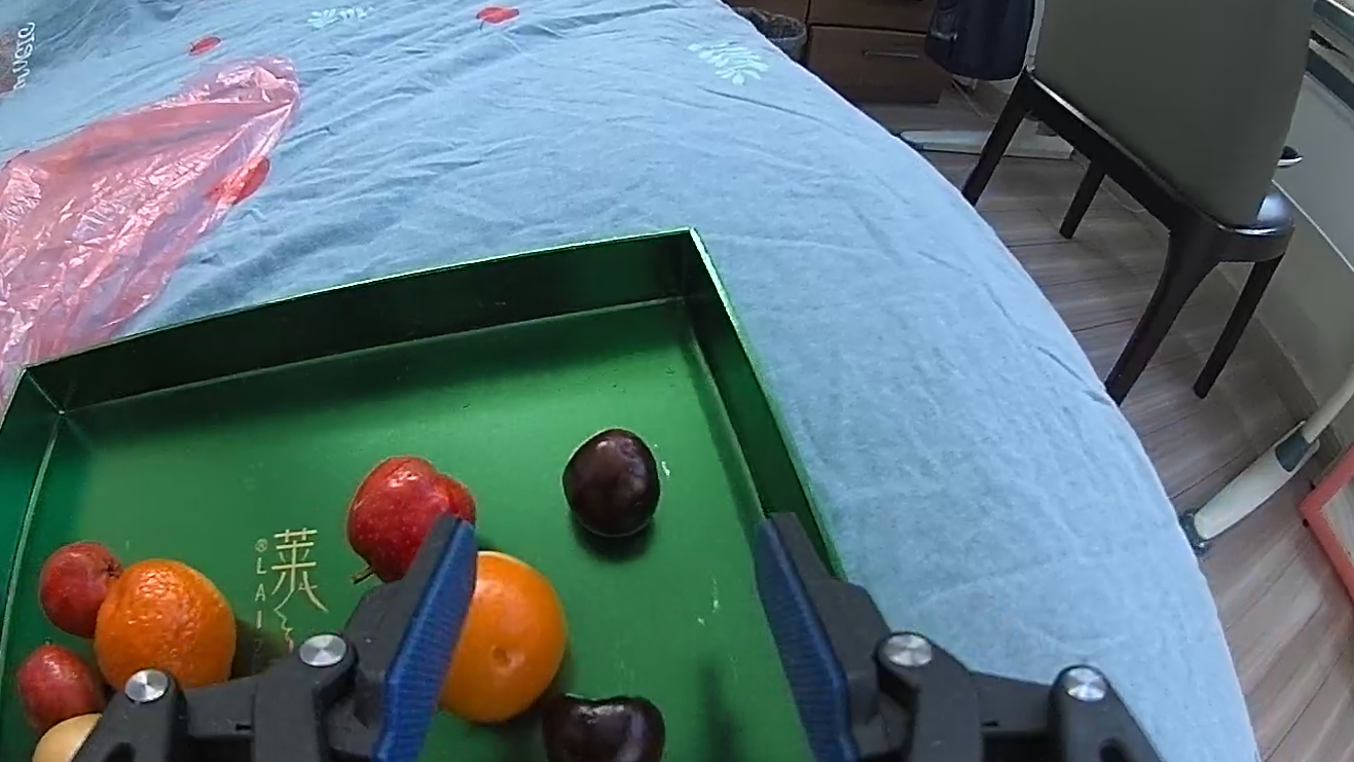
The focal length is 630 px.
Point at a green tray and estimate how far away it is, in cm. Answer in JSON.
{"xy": [219, 445], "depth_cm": 19.7}
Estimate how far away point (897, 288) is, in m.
0.234
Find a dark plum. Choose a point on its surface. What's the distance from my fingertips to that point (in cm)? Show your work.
Where the fingertips would meet: at (619, 538), depth ≈ 12.9 cm
Dark plum: at (613, 487), depth ≈ 16.3 cm
Ahead = object depth − fingertip depth = 16.3 − 12.9 = 3.4 cm
Right of the fingertips ≈ -0.1 cm
Down from the fingertips ≈ -0.4 cm
Total distance = √(ahead² + right² + down²) = √(3.4² + (-0.1)² + (-0.4)²) = 3.4 cm
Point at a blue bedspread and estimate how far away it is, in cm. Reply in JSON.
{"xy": [505, 69], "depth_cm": 40.5}
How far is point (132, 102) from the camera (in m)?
0.448
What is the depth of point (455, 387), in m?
0.213
